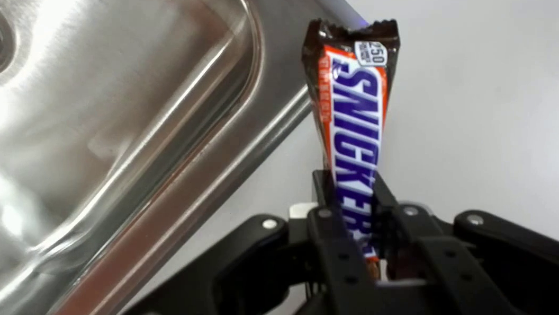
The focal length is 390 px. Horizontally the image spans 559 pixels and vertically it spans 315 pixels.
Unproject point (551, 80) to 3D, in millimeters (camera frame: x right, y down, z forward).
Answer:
(149, -42, 212)

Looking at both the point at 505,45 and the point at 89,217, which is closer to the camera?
the point at 505,45

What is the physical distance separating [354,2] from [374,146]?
10.3cm

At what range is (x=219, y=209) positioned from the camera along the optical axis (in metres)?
0.250

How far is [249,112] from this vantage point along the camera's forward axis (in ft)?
0.747

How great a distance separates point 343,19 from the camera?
0.205 metres

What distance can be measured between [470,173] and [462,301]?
169 millimetres

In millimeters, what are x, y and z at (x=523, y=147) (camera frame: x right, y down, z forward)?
(140, -6, 223)

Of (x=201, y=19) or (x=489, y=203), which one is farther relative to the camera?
(x=201, y=19)

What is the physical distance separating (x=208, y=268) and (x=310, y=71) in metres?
0.087

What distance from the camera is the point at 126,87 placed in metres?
0.328

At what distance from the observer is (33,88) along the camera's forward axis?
33.4cm

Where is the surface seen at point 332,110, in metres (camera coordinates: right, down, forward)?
(0.020, -0.018, 0.145)

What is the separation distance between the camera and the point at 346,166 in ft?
0.483

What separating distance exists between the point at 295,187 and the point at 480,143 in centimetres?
11.1

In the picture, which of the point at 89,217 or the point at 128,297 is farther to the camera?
the point at 89,217

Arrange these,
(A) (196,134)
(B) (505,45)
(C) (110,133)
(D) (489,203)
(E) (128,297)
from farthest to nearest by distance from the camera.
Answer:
(C) (110,133) > (A) (196,134) > (E) (128,297) > (D) (489,203) > (B) (505,45)

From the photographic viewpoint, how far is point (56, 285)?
0.302 metres

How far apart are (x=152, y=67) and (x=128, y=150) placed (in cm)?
7.6

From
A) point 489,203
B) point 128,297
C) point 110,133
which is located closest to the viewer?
point 489,203

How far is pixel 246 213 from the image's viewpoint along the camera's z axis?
0.250 metres

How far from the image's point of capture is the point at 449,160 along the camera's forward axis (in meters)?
0.229

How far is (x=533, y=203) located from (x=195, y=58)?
260 millimetres
